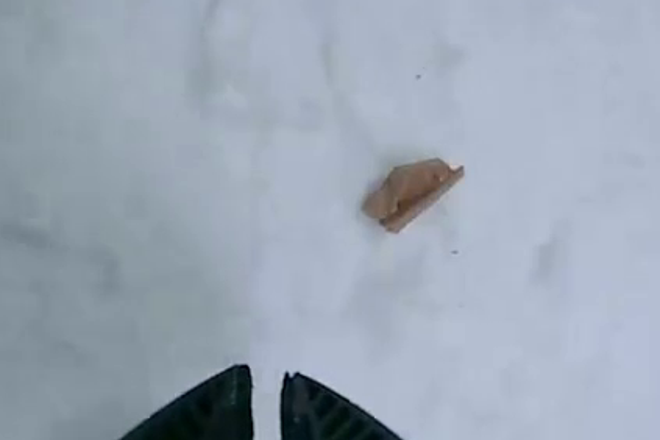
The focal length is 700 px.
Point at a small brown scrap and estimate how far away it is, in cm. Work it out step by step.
Pixel: (412, 195)
Endpoints: (373, 219), (442, 160)
Apparent size = √((442 - 373)² + (219 - 160)²) = 91 px
Actual size ≈ 2.2 cm
Depth = focal length × actual size / apparent size = 700 × 2.2 / 91 = 16.9 cm
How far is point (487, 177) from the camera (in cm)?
17.5
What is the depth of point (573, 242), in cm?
17.7
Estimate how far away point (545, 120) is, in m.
0.18
